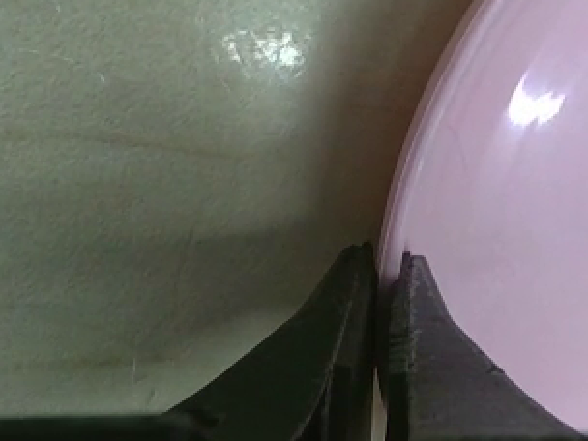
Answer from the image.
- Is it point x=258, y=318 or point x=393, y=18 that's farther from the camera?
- point x=258, y=318
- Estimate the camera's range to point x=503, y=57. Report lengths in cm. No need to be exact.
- about 14cm
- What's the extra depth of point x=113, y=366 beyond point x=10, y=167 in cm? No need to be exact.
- about 2cm
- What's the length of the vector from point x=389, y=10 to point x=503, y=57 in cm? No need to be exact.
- about 2cm
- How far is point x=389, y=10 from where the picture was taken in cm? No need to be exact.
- about 13cm
